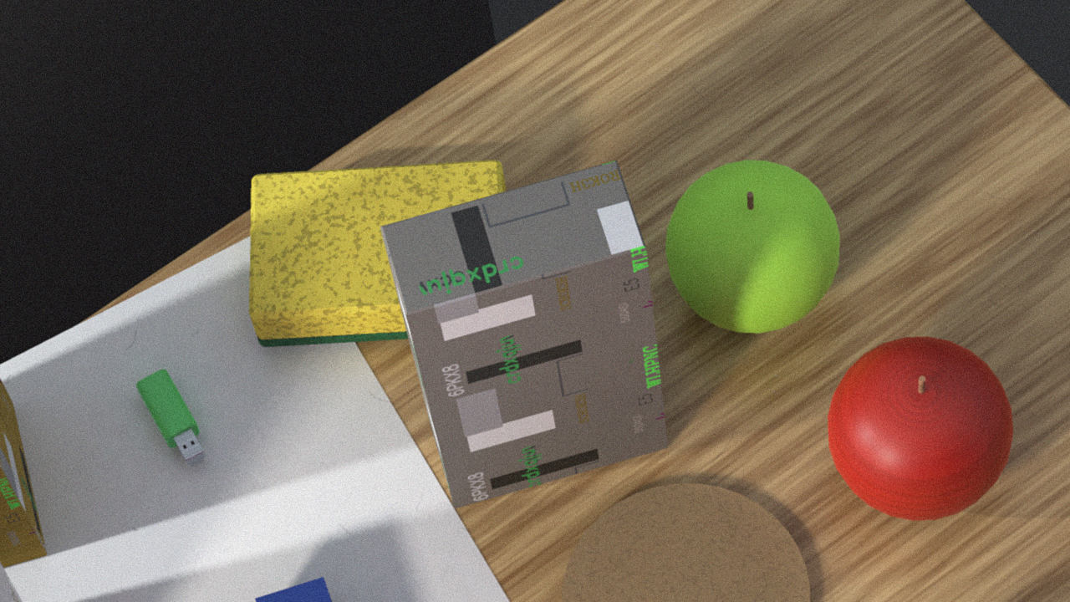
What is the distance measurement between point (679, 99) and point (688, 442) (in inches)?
6.31

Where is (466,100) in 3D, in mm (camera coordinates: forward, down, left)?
(1407, -85, 29)

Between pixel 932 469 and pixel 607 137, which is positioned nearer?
pixel 932 469

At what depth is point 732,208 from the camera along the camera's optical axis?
4.262ft

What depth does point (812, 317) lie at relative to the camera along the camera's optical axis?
134.5 centimetres

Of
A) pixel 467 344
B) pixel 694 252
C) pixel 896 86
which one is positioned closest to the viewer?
pixel 467 344

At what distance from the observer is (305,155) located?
6.839 ft

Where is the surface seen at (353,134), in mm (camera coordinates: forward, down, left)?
(2102, -106, 115)

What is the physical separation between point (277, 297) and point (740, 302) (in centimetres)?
18.8

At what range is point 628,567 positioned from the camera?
1.296m

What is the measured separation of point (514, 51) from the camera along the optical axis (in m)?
1.416

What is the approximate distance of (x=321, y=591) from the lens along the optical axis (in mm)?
1280

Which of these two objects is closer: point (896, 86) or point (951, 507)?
point (951, 507)

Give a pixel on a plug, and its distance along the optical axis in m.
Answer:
(171,415), 1.335 m

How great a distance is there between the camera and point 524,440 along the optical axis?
1.282 meters

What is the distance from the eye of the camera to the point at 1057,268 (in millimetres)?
1346

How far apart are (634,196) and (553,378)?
0.157 m

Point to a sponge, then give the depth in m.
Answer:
(341, 246), 1.346 m

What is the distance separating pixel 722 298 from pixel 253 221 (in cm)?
19.9
